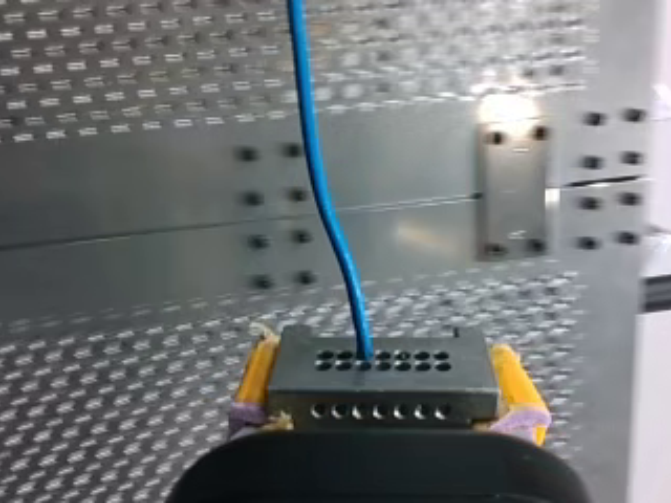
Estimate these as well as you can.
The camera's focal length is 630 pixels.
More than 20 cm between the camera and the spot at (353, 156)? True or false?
true

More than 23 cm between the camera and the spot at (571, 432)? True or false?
true

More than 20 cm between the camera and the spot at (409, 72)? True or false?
true

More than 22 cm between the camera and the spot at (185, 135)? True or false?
true

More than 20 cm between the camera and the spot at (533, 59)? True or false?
true

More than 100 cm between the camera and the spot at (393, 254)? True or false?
false

